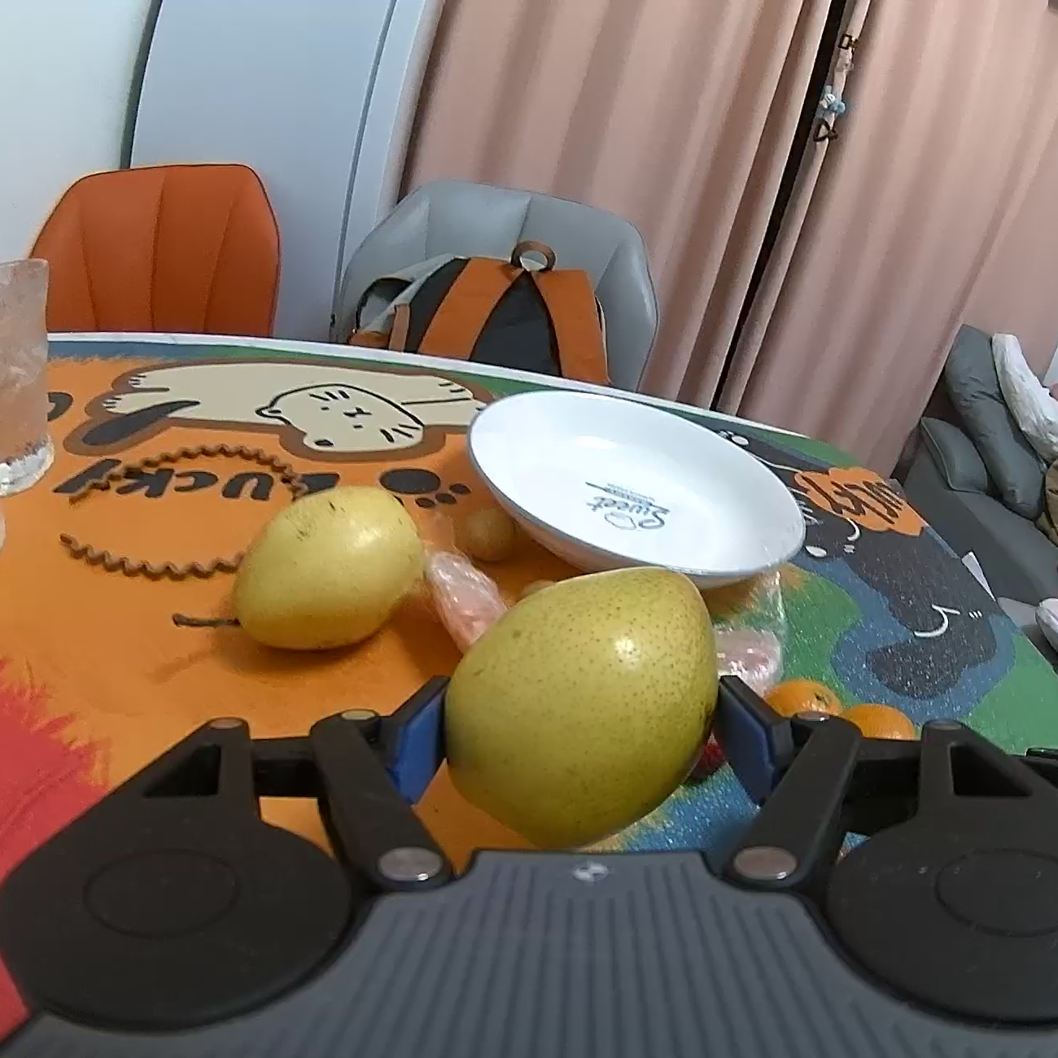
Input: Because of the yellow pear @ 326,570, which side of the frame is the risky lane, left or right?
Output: left
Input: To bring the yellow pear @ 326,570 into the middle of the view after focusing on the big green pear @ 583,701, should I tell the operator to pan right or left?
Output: left
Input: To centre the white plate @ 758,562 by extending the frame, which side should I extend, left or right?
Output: right
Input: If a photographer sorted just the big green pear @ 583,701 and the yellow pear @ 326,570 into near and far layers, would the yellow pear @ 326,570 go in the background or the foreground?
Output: the background
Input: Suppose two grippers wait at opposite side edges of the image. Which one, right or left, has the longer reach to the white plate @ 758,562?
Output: left
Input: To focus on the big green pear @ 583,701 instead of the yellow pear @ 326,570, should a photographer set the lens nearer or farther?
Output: nearer
